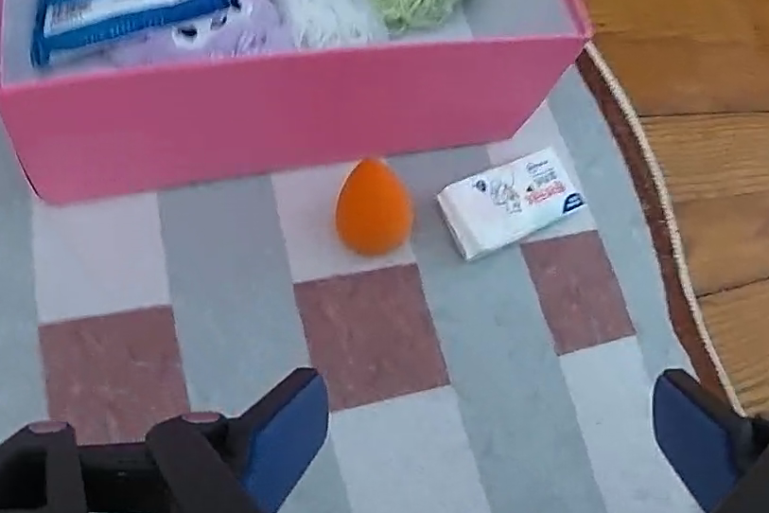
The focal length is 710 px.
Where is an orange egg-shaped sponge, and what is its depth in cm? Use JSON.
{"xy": [374, 206], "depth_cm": 35.5}
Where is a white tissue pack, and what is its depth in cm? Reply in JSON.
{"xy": [511, 202], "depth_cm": 40.3}
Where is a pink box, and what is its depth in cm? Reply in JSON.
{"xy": [288, 107], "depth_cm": 32.6}
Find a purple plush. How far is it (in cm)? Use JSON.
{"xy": [251, 26], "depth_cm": 36.8}
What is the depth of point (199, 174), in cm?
35.4
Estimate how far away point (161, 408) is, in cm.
31.2
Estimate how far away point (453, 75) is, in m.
0.35
